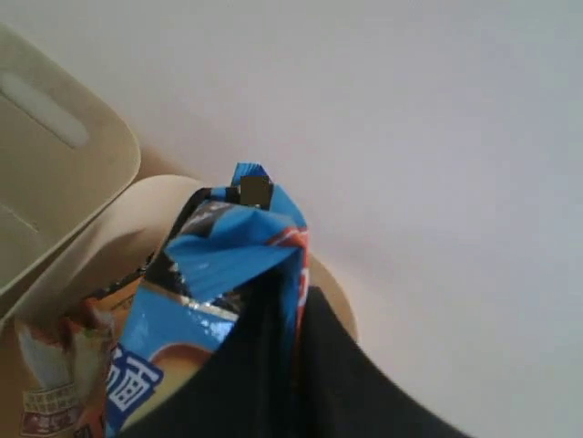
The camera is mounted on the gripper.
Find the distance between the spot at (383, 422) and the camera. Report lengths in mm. 63 mm
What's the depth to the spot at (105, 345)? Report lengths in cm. 23.3 cm
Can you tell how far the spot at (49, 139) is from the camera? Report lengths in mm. 326 mm
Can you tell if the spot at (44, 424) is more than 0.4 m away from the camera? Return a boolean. false
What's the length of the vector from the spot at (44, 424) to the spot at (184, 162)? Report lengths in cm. 17.3 cm
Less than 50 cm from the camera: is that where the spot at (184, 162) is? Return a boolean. true
